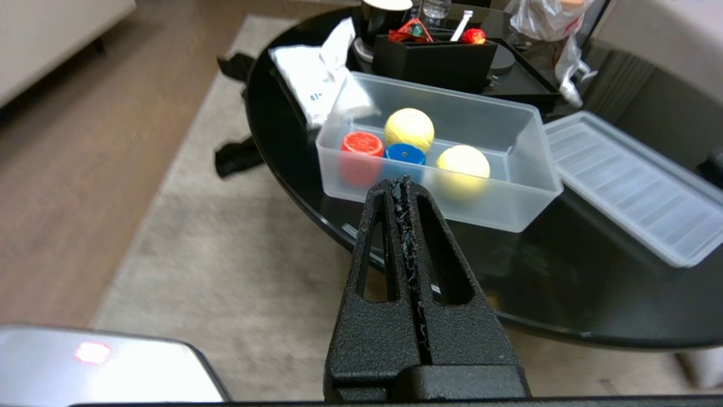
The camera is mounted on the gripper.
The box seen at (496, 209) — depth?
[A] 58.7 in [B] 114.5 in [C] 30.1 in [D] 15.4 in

D

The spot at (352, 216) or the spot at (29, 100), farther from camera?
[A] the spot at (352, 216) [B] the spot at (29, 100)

B

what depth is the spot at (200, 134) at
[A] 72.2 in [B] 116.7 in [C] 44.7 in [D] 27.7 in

C

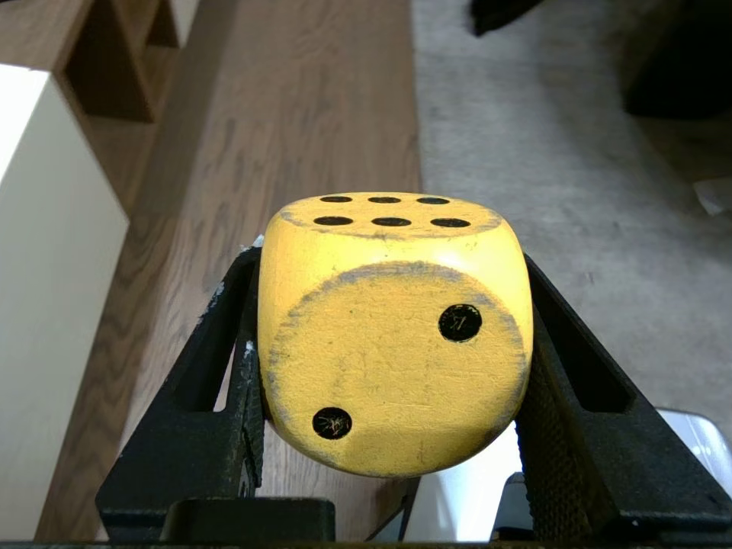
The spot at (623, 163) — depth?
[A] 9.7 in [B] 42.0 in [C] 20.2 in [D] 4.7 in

B

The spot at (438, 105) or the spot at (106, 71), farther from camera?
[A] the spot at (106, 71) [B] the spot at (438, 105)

B

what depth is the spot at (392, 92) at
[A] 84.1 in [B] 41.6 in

B

